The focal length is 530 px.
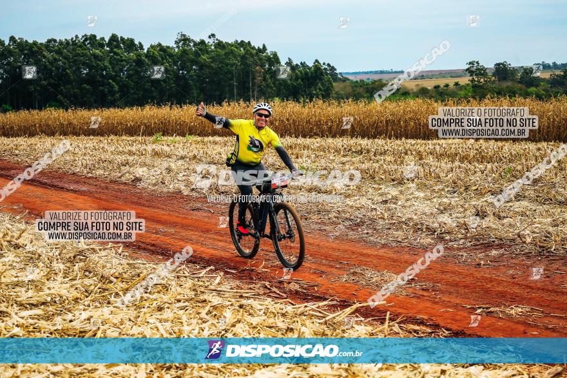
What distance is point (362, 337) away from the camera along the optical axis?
5.72 meters

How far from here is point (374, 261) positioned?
8.88m

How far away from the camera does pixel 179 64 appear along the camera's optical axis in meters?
79.2

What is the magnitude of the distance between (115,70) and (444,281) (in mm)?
76056

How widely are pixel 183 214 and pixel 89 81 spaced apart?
6880cm

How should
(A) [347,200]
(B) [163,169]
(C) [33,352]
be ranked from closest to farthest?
(C) [33,352]
(A) [347,200]
(B) [163,169]

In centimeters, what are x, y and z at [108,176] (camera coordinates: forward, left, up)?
(1730, 573, 42)

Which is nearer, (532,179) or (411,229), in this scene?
(411,229)

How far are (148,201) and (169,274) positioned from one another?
6.63 m

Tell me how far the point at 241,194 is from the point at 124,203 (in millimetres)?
5762

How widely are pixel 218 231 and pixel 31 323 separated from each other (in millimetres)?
5542

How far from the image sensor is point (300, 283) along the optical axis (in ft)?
25.2

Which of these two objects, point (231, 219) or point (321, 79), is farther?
point (321, 79)

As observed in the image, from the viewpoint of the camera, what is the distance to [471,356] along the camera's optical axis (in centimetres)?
539

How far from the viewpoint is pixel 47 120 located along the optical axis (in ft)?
122

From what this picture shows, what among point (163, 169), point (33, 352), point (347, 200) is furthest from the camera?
point (163, 169)

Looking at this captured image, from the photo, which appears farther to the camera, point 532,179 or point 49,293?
point 532,179

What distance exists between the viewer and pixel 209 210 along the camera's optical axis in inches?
503

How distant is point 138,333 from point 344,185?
9.47 meters

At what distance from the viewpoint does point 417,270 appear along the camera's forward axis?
27.5 ft

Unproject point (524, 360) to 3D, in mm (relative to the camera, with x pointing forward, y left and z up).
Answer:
(5320, -2426, -1734)

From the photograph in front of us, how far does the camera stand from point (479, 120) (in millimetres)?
24656

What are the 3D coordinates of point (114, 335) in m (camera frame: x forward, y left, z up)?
(5.34, 1.71, -1.49)
